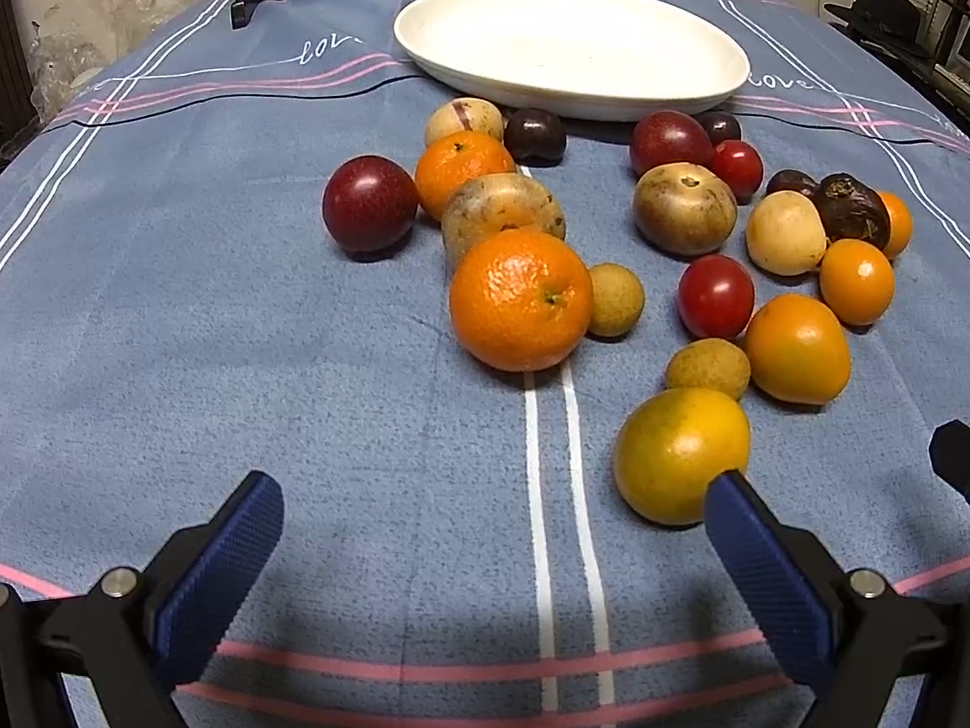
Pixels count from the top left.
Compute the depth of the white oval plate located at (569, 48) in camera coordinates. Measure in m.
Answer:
I'd say 0.355 m.
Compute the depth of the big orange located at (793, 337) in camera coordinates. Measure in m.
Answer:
I'd say 0.152 m.
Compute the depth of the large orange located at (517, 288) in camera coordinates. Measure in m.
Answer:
I'd say 0.150 m.
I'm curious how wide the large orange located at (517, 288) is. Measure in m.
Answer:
About 0.044 m across.
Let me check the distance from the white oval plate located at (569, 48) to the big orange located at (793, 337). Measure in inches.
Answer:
About 11.8 in.
